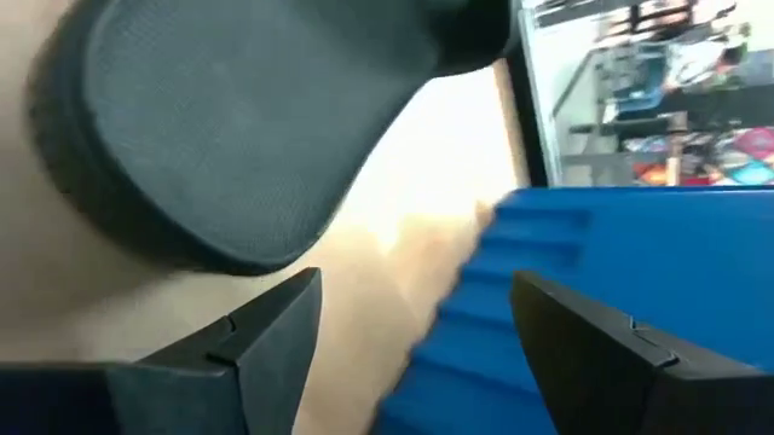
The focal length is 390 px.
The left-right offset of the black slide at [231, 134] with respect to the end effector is 50 millimeters left.
